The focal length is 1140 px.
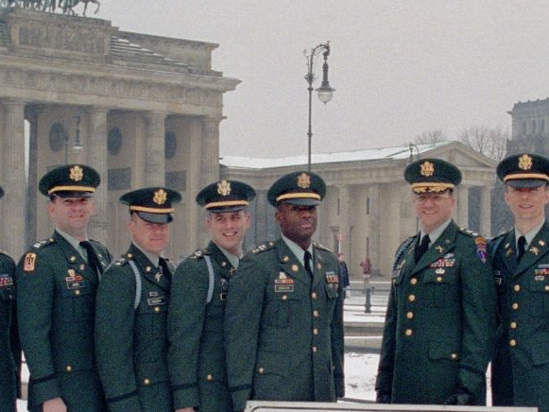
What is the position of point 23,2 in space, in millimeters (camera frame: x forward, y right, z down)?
(13418, -2863, -2308)

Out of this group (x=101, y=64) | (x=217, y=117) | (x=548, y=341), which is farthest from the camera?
(x=101, y=64)

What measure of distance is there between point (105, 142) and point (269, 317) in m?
6.19

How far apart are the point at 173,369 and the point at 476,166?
4068 mm

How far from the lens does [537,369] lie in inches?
223

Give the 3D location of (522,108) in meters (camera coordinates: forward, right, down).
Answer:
(8.42, 1.82, -0.72)

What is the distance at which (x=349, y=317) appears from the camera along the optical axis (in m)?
24.3

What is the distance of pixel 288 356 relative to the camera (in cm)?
579

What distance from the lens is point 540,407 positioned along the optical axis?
5.65m

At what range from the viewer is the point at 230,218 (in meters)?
5.99

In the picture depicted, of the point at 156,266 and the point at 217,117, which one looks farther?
the point at 217,117

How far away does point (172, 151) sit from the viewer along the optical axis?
45.8ft

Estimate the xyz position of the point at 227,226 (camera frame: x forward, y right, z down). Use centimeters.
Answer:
(600, -25, 11)

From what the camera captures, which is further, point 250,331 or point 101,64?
point 101,64

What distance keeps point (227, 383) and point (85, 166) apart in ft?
4.47

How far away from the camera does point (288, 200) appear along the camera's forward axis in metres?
5.90

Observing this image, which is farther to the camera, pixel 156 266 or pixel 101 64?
pixel 101 64

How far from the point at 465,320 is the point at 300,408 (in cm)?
97

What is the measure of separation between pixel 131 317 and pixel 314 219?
3.50 ft

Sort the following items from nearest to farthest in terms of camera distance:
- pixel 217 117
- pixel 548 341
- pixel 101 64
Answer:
pixel 548 341 < pixel 217 117 < pixel 101 64

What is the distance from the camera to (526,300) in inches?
226

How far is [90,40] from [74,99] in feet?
2.08

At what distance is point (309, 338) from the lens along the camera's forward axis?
582 cm
